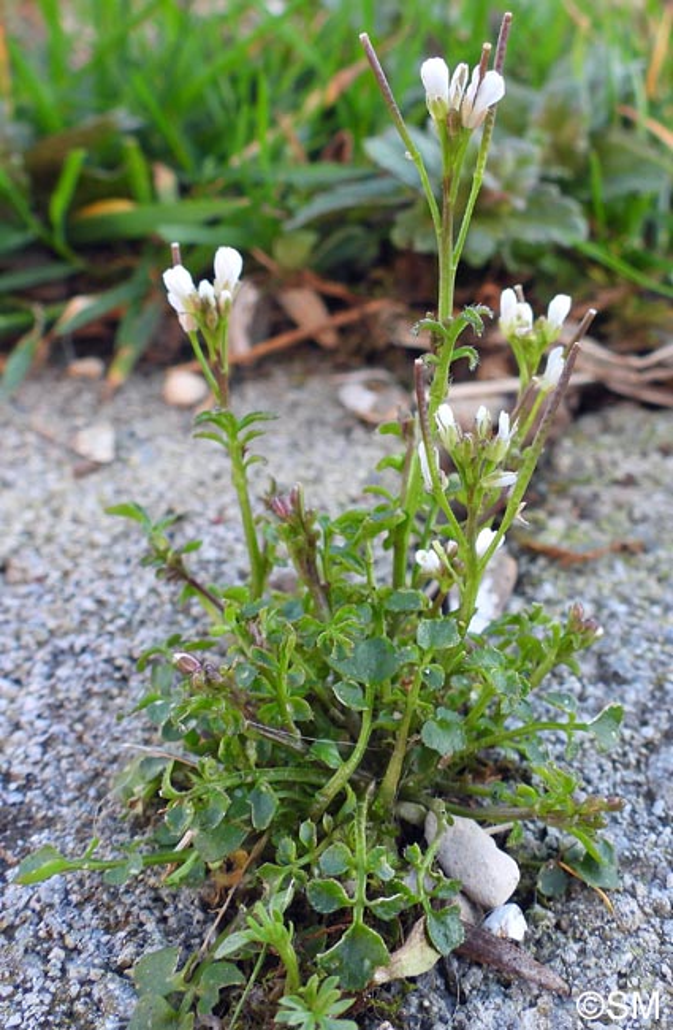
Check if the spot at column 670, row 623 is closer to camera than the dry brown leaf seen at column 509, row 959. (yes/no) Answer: no
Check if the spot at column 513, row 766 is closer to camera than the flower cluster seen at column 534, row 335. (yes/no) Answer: no
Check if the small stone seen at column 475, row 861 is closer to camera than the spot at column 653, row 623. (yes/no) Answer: yes
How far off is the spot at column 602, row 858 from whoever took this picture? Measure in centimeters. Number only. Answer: 16.2
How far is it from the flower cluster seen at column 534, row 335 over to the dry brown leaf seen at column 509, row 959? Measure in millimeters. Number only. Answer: 59
